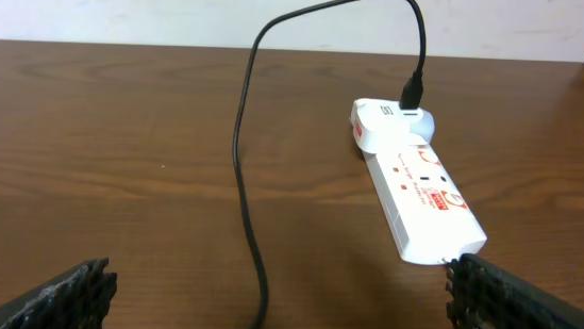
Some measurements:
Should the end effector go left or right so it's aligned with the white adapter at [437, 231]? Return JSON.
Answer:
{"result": "right"}
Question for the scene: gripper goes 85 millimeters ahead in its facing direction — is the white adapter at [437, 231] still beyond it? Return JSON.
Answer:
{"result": true}
